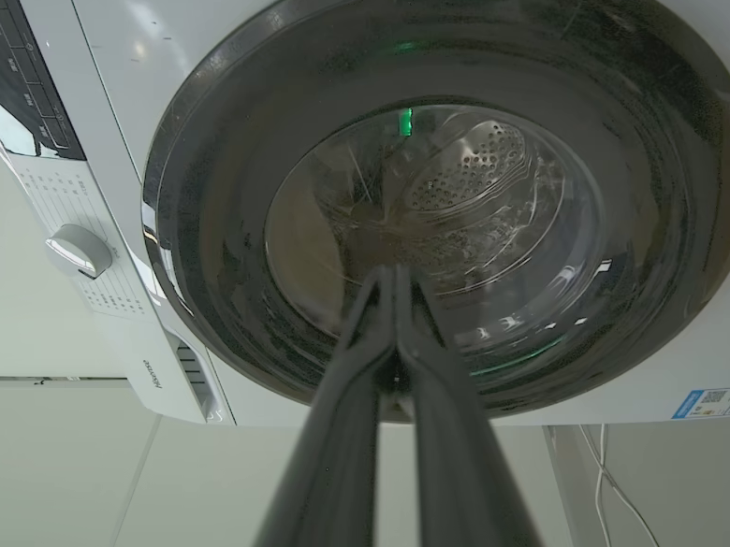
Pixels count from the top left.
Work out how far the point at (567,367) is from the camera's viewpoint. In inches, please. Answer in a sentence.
The distance between the camera and the point at (567,367) comes out to 19.3 in.
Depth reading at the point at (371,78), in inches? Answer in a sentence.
The estimated depth of the point at (371,78) from the camera is 12.0 in.
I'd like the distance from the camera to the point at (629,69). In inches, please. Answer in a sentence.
The z-distance from the camera to the point at (629,69) is 11.4 in.
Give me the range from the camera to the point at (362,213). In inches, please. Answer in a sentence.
The estimated depth of the point at (362,213) from the camera is 17.5 in.
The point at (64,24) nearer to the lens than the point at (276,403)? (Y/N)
Y.
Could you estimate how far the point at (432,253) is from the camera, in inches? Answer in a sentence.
The scene depth at the point at (432,253) is 18.6 in.
